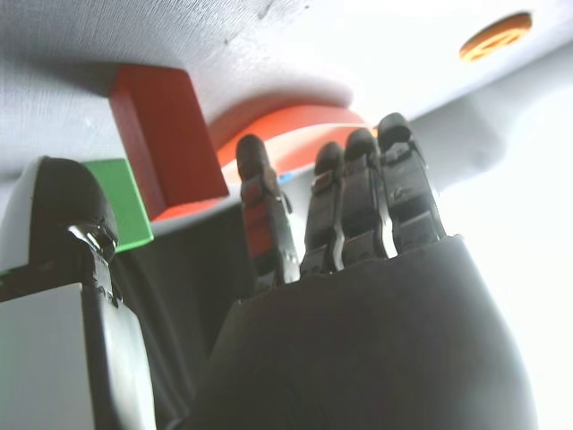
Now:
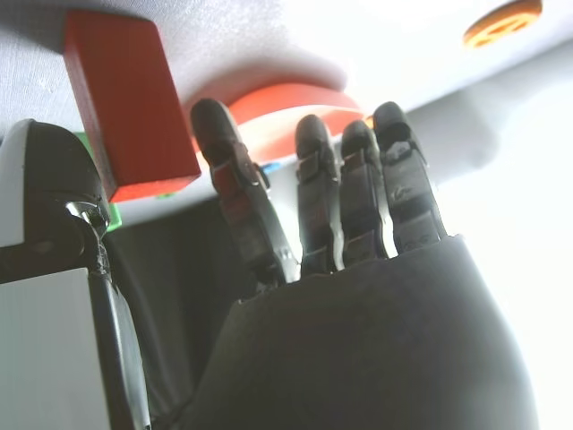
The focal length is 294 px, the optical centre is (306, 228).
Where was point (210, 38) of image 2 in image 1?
[231, 75]
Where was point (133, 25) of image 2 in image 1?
[168, 72]
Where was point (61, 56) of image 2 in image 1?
[106, 100]
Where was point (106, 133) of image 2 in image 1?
[151, 165]
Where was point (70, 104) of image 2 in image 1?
[109, 136]
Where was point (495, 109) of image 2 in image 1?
[498, 113]
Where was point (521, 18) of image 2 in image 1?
[513, 33]
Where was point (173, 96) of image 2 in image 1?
[203, 127]
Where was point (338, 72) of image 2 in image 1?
[345, 91]
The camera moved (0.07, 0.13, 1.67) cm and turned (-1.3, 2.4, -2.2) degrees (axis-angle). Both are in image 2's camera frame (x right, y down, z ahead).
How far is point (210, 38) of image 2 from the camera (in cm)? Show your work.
Match in image 1: (231, 75)
Lens distortion: small
Without the rotation = (231, 75) rotated by (1.3, -2.4, 2.2) degrees = (223, 62)
Parallax in y = 62 - 38 = 24 px
Pixels from centre = 62 - 228 = -166 px
Depth = (focal length * move down - pixels from centre * move ahead) / parallax = (294 * 0.13 - (-166) * 1.67) / 24 = (38.22 - (-277.22)) / 24 = 315.44 / 24 = 13.1 cm
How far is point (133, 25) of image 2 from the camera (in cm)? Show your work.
Match in image 1: (168, 72)
Lens distortion: small
Without the rotation = (168, 72) rotated by (1.3, -2.4, 2.2) degrees = (157, 54)
Parallax in y = 54 - 25 = 29 px
Pixels from centre = 54 - 228 = -174 px
Depth = (focal length * move down - pixels from centre * move ahead) / parallax = (294 * 0.13 - (-174) * 1.67) / 29 = (38.22 - (-290.58)) / 29 = 328.8 / 29 = 11.3 cm
